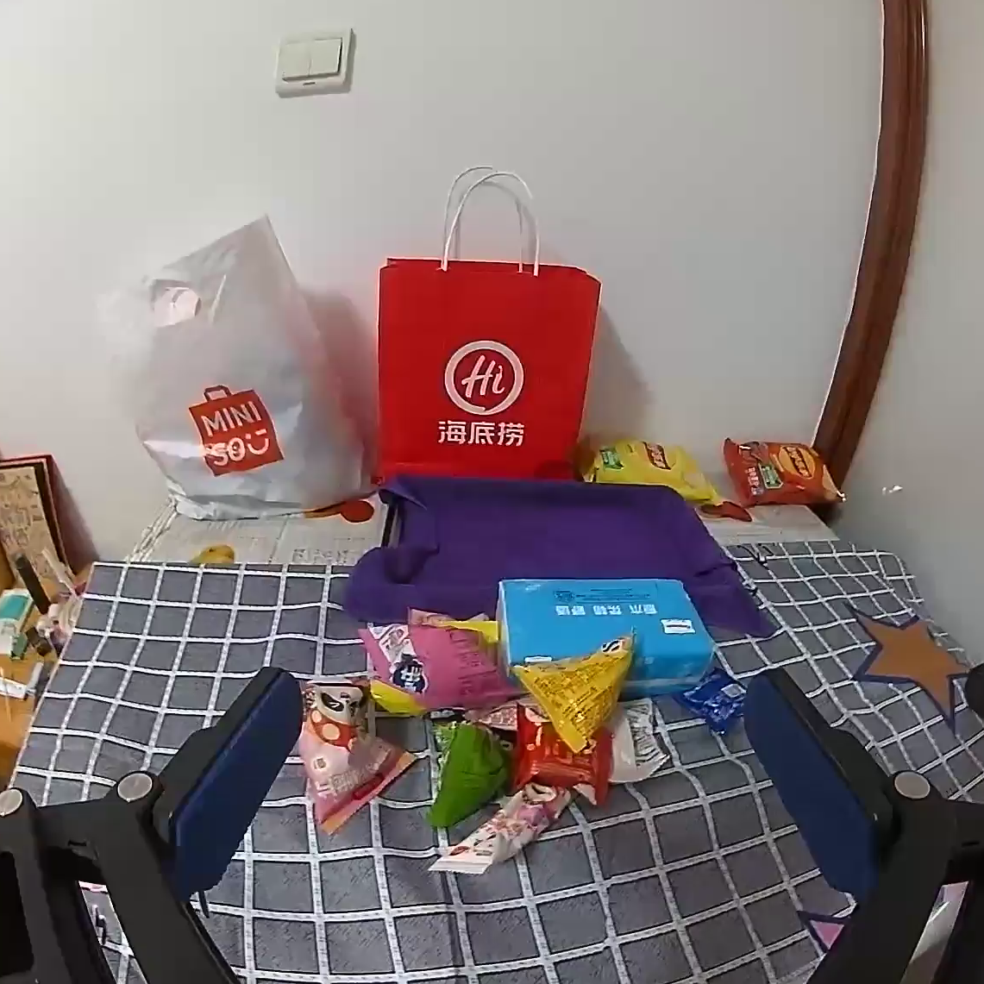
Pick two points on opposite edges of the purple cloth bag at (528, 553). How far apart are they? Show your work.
Actual size ≈ 34.1 cm
Opposite edges: (377, 548), (731, 561)
Size in pixels = √((731 − 377)² + (561 − 548)²) = 354 px
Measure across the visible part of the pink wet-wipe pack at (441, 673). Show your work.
Actual size ≈ 5.5 cm
Opposite edges: (441, 626), (441, 707)
Size in pixels = 707 − 626 = 81 px
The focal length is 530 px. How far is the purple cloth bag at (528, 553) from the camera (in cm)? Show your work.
Depth = focal length × actual size ÷ size in pixels = 530 × 34.1 ÷ 354 = 51.1 cm
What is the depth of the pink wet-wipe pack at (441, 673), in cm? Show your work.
Depth = focal length × actual size ÷ size in pixels = 530 × 5.5 ÷ 81 = 36.0 cm
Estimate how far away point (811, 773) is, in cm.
7.8
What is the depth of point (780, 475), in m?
0.713
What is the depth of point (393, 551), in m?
0.477
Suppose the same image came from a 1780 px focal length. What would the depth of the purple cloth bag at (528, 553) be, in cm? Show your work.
Depth = focal length × actual size ÷ size in pixels = 1780 × 34.1 ÷ 354 = 171.5 cm
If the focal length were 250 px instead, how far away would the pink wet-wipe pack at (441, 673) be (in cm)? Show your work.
Depth = focal length × actual size ÷ size in pixels = 250 × 5.5 ÷ 81 = 17.0 cm
